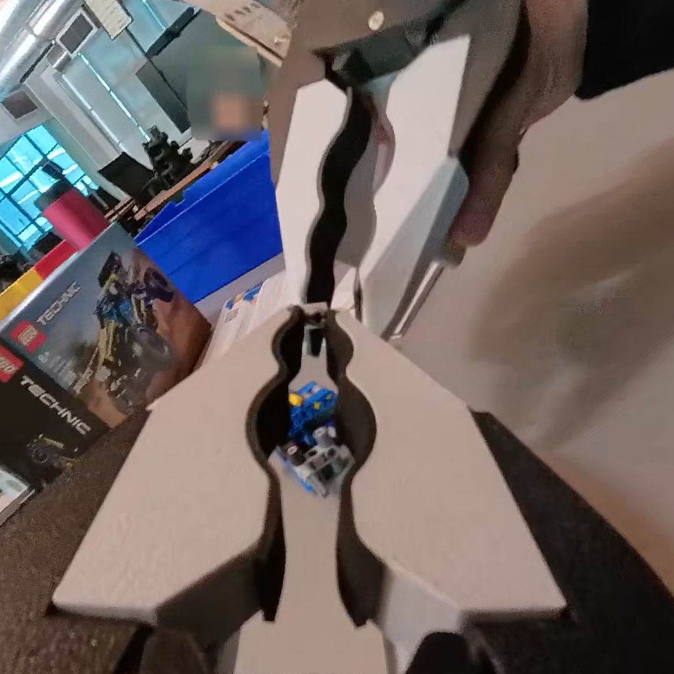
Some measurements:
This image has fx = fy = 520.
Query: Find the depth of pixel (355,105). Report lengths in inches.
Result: The estimated depth of pixel (355,105) from the camera is 7.4 inches.
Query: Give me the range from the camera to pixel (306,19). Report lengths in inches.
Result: The distance between the lens and pixel (306,19) is 8.1 inches.
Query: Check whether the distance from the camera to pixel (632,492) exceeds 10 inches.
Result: no
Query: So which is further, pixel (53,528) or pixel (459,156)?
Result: Comparing pixel (53,528) with pixel (459,156), the object at greater depth is pixel (459,156).
